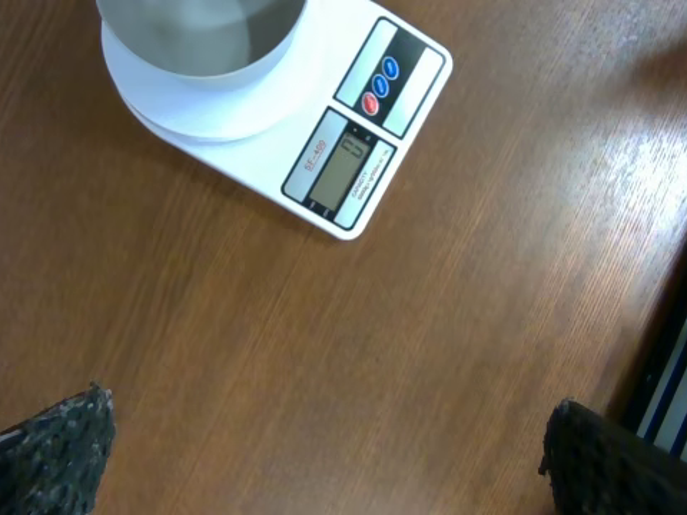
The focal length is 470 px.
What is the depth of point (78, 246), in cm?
32.9
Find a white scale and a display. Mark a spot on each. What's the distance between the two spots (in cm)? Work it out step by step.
White scale: pixel (309, 133), depth ≈ 31.3 cm
Display: pixel (351, 152), depth ≈ 31.7 cm
Offset in the image plane ≈ 3.0 cm
Depth offset = 31.7 - 31.3 = 0.4 cm
Straight-line distance = √(offset in the image plane² + depth offset²) = √(3.0² + 0.4²) = 3.0 cm
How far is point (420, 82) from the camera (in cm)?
32.2
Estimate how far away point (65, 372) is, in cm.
32.4
